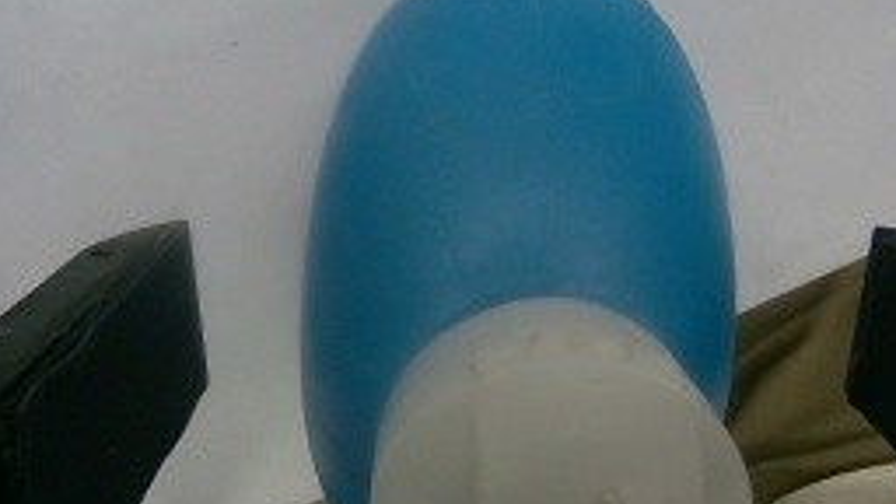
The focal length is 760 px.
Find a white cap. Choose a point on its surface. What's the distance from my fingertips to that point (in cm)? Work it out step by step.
Where the fingertips would meet: pixel (513, 258), depth ≈ 11.4 cm
White cap: pixel (565, 495), depth ≈ 5.7 cm
Forward = object depth - fingertip depth = 5.7 - 11.4 = -5.7 cm
Right of the fingertips ≈ -0.1 cm
Down from the fingertips ≈ 1.4 cm
Total distance = √(forward² + right² + down²) = √((-5.7)² + (-0.1)² + 1.4²) = 5.9 cm
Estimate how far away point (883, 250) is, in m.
0.09
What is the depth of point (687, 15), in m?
0.24
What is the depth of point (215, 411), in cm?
26.3
